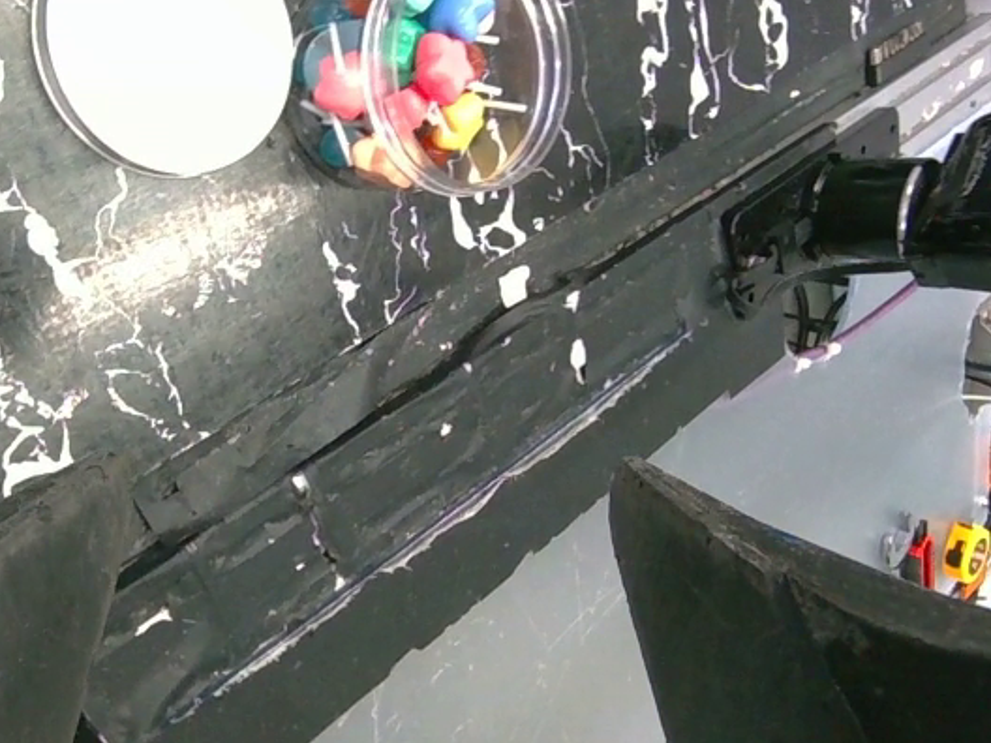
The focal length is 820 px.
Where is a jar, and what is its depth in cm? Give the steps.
Location: (430, 100)
Edge pixels: (298, 49), (568, 75)
Size in pixels = √((568 - 298)² + (75 - 49)²) = 271 px
True size ≈ 9.7 cm
Depth = focal length × true size / size in pixels = 820 × 9.7 / 271 = 29.4 cm
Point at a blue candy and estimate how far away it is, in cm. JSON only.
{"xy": [462, 8], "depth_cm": 27.4}
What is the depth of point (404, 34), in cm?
27.0
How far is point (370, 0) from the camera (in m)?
0.27
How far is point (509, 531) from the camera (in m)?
0.41
